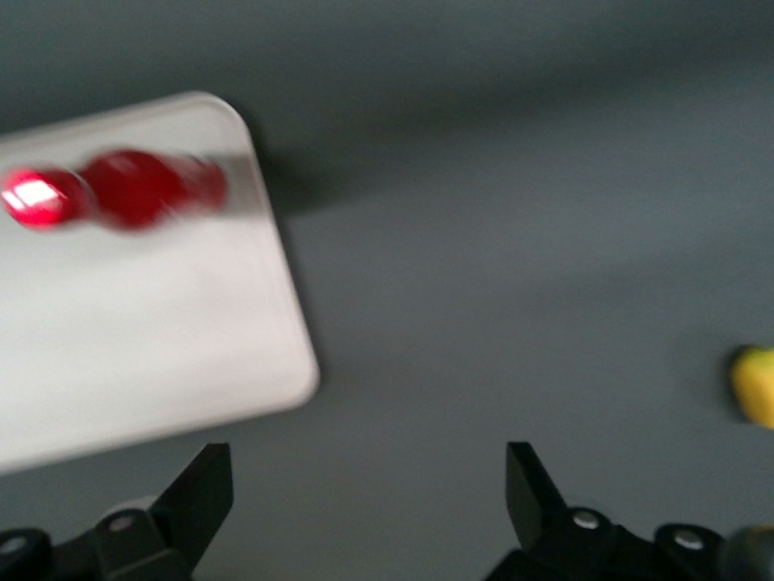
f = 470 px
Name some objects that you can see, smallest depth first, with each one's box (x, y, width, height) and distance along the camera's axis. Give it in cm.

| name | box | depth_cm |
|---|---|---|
| red bottle | [0, 150, 227, 80] | 23.8 |
| white tray | [0, 93, 318, 379] | 40.1 |

